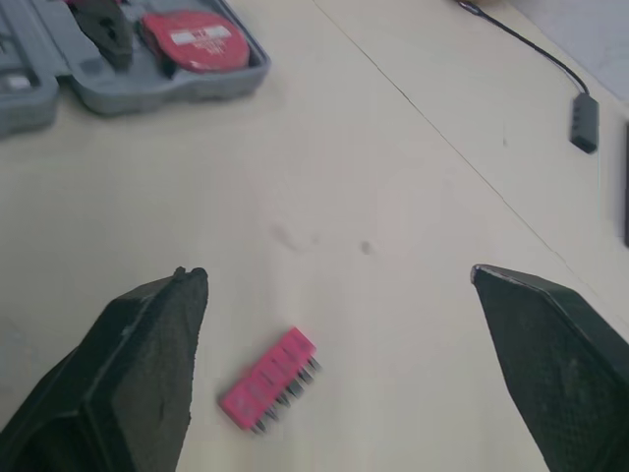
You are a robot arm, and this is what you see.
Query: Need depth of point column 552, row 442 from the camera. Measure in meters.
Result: Close to 0.069 meters.
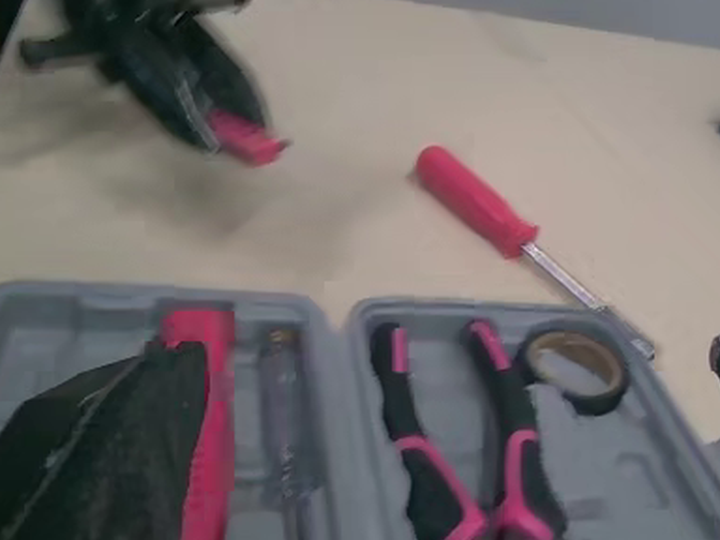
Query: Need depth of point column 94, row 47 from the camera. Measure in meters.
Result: Close to 0.334 meters.
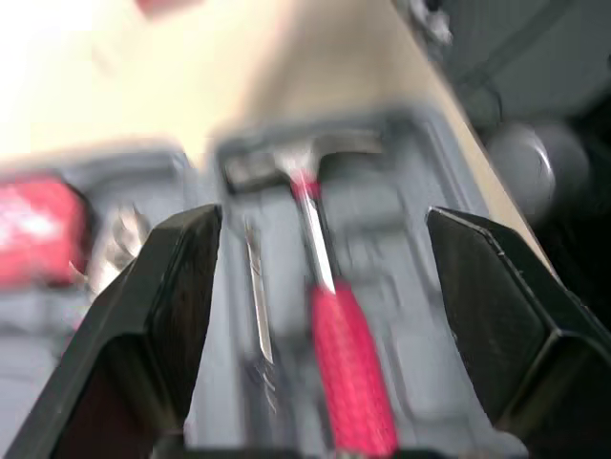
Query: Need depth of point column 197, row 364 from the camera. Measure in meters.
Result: Close to 0.078 meters.
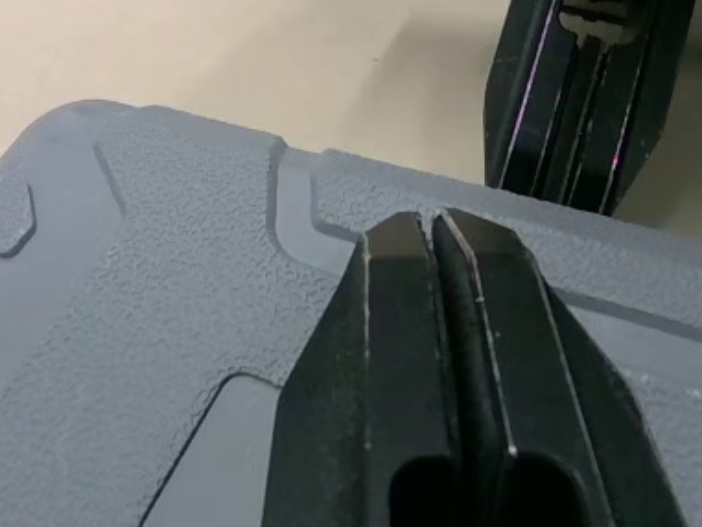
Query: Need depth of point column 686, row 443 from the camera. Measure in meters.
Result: Close to 0.085 meters.
